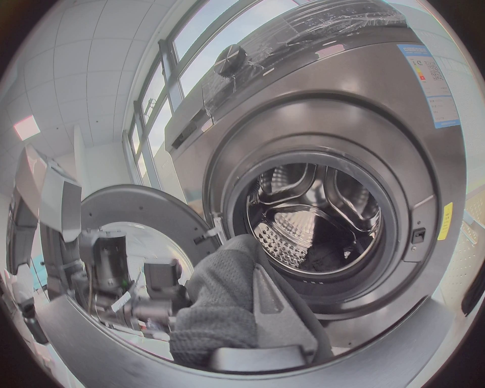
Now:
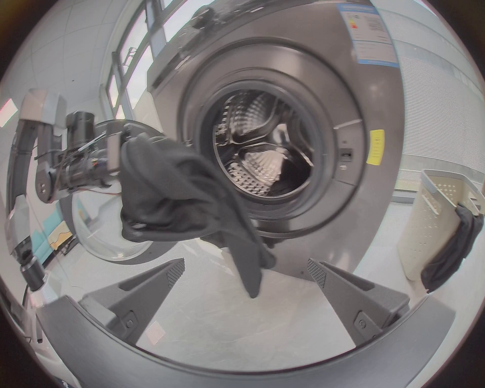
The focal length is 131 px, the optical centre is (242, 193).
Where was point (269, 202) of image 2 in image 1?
[318, 279]
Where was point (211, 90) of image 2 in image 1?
[250, 158]
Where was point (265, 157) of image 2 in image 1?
[298, 217]
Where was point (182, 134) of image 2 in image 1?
[209, 202]
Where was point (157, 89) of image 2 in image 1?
[178, 150]
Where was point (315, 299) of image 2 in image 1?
out of view
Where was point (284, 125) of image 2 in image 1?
[319, 182]
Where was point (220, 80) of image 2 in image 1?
[264, 146]
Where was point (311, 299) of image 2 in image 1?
out of view
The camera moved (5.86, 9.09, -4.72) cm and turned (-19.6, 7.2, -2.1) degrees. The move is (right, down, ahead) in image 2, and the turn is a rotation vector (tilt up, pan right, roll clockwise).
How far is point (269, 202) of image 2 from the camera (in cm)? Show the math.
In image 1: (318, 279)
Lens distortion: too large to triangulate
Estimated depth ≈ 38.1 cm
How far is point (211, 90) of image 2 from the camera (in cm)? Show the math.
In image 1: (250, 158)
Lens distortion: too large to triangulate
Estimated depth ≈ 23.0 cm
